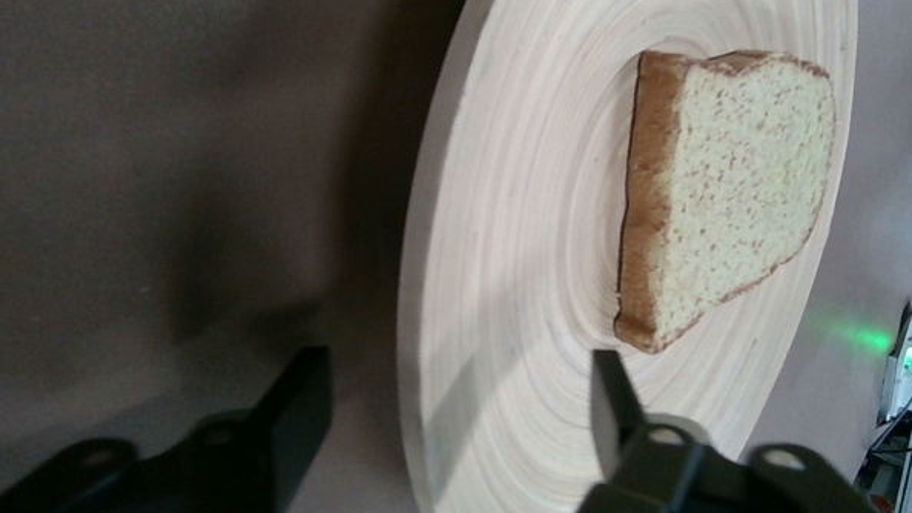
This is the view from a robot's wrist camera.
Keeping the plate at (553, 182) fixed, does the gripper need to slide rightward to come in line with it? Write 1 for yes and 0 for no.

1

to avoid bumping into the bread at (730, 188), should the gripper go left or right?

left

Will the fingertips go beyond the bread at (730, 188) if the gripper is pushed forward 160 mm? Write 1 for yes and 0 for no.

1

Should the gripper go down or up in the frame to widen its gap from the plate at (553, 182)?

down

